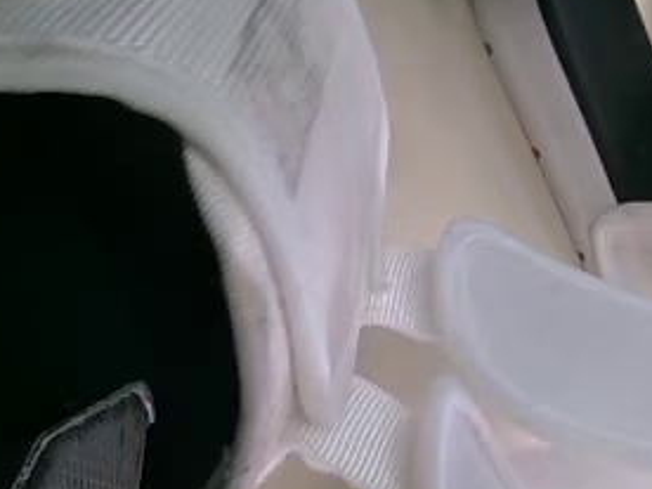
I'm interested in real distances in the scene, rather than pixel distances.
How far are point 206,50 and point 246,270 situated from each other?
27mm

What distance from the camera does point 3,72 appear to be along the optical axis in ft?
0.330

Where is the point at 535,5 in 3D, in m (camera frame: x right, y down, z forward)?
(0.069, -0.078, 0.305)

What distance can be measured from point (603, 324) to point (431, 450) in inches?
2.17

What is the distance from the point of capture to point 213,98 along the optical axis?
0.360 ft

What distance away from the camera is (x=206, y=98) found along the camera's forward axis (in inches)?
4.28

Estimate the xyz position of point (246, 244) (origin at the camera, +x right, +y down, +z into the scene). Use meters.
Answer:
(-0.009, 0.000, 0.110)

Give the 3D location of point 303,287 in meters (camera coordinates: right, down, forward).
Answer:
(-0.003, 0.006, 0.116)

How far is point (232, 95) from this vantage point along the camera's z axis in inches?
4.47

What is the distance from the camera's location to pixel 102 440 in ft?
0.301

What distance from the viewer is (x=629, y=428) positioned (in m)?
0.157

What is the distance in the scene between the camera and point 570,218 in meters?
0.333

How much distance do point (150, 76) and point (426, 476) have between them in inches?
2.76

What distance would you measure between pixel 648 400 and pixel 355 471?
6.0 centimetres

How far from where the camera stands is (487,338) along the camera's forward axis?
157 millimetres

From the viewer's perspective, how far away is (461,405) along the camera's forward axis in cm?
14.8

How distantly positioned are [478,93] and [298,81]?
168 mm
